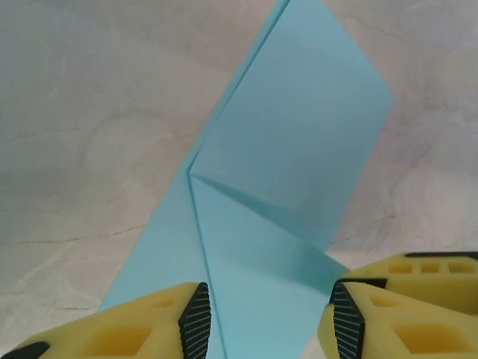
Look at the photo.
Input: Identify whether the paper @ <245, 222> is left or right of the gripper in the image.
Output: Left.
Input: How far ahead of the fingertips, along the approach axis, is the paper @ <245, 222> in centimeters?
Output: Still 6.7 cm.
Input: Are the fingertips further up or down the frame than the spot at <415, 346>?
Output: The fingertips are further up in the frame.
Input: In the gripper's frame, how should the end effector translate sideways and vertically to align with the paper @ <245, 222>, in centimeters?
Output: Move the gripper 1.1 cm left and 2.4 cm down.
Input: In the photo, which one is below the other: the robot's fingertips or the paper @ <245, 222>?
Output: The robot's fingertips appear below the paper @ <245, 222> in the photo.
